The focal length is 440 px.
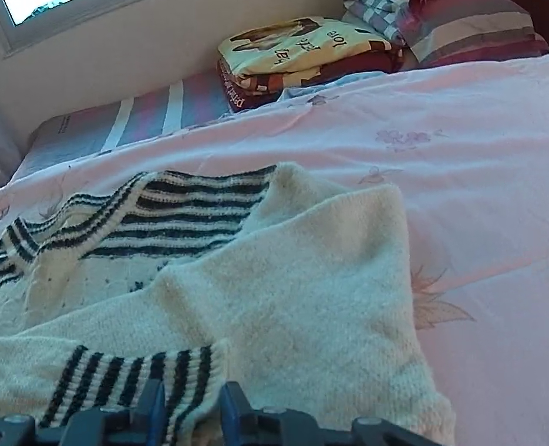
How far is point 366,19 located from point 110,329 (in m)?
1.435

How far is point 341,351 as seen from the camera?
6.77 inches

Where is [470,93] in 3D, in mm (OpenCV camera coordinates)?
(192, -129, 385)

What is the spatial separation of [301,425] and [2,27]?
2.014 metres

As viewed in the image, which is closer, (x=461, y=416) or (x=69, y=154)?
(x=461, y=416)

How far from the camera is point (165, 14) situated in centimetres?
161.1

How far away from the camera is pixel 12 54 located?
1545mm

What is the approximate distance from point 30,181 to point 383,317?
37.7 centimetres

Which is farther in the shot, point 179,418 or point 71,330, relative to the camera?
point 71,330

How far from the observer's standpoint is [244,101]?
3.948 ft

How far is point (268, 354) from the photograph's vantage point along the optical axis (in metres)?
0.184

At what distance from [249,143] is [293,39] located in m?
1.141

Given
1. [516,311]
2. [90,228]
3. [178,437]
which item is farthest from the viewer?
[90,228]

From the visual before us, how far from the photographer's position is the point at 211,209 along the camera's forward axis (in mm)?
293

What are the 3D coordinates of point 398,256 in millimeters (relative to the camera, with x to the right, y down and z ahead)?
(63, 15, 217)

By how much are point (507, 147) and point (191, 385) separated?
28.2cm

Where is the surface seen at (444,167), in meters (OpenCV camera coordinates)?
(0.119, -0.041, 0.290)

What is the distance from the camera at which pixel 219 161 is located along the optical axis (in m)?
0.341

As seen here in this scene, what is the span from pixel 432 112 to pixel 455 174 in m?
0.100

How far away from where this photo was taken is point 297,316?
0.645ft

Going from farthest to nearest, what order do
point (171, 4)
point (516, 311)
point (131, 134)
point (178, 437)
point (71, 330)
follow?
point (171, 4)
point (131, 134)
point (71, 330)
point (516, 311)
point (178, 437)

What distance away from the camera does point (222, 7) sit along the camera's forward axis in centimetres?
163.7

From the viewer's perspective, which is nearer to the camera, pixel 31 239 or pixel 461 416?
pixel 461 416
